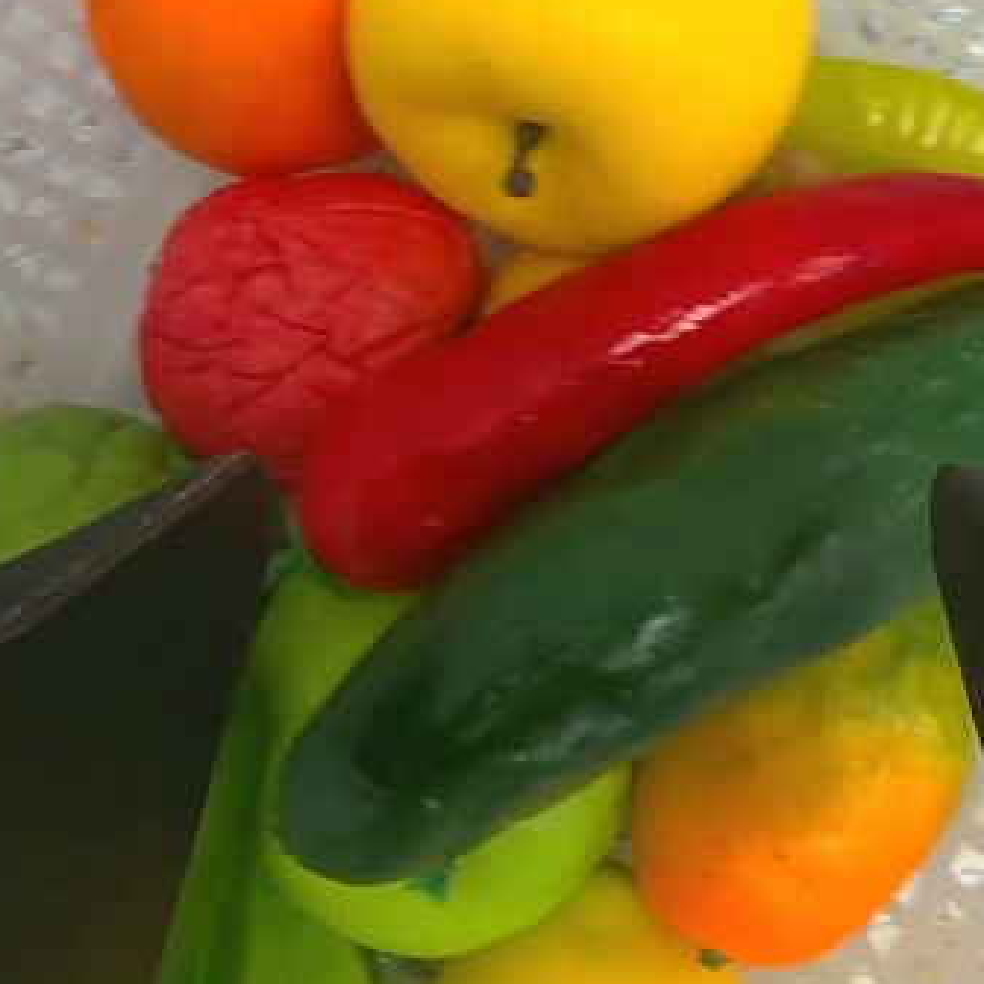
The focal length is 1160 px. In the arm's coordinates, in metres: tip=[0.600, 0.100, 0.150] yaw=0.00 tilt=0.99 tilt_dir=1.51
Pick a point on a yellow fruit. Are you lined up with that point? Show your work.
Yellow fruit: pixel (583, 7)
Where the gripper would land if lowered vertically: (587, 487)
Offset right in the image: about -0.001 m
Offset up in the image: about 0.072 m
Image right, in the arm's axes = (cos(yaw), sin(yaw)) = (cos(0.00), sin(0.00)) = (1.000, 0.000)
Image up, in the arm's axes = (-sin(yaw), cos(yaw)) = (0.000, 1.000)
Move = offset right * image right + offset up * image up = -0.001 * (1.000, 0.000) + 0.072 * (0.000, 1.000) = (-0.001, 0.072) m
Target = tip + move = (0.600, 0.100) + (-0.001, 0.072) = (0.599, 0.172) m
Length of the move = sqrt((-0.001)^2 + 0.072^2) = 0.072 m
Lined up (within 0.02 m)? 0.072 >= 0.02, so no
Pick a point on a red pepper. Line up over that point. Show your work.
Red pepper: pixel (503, 409)
Where the gripper would land if lowered vertically: (587, 487)
Offset right in the image: about -0.013 m
Offset up in the image: about 0.012 m
Image right, in the arm's axes = (cos(yaw), sin(yaw)) = (cos(0.00), sin(0.00)) = (1.000, 0.000)
Image up, in the arm's axes = (-sin(yaw), cos(yaw)) = (0.000, 1.000)
Move = offset right * image right + offset up * image up = -0.013 * (1.000, 0.000) + 0.012 * (0.000, 1.000) = (-0.013, 0.012) m
Target = tip + move = (0.600, 0.100) + (-0.013, 0.012) = (0.587, 0.112) m
Length of the move = sqrt((-0.013)^2 + 0.012^2) = 0.018 m
Lined up already (within 0.02 m)? 0.018 < 0.02, so yes
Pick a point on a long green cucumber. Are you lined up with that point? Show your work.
Long green cucumber: pixel (744, 536)
Where the gripper would land if lowered vertically: (587, 487)
Offset right in the image: about 0.023 m
Offset up in the image: about -0.007 m
Image right, in the arm's axes = (cos(yaw), sin(yaw)) = (cos(0.00), sin(0.00)) = (1.000, 0.000)
Image up, in the arm's axes = (-sin(yaw), cos(yaw)) = (0.000, 1.000)
Move = offset right * image right + offset up * image up = 0.023 * (1.000, 0.000) + (-0.007) * (0.000, 1.000) = (0.023, -0.007) m
Target = tip + move = (0.600, 0.100) + (0.023, -0.007) = (0.623, 0.093) m
Length of the move = sqrt(0.023^2 + (-0.007)^2) = 0.024 m
Lined up (within 0.02 m)? 0.024 >= 0.02, so no
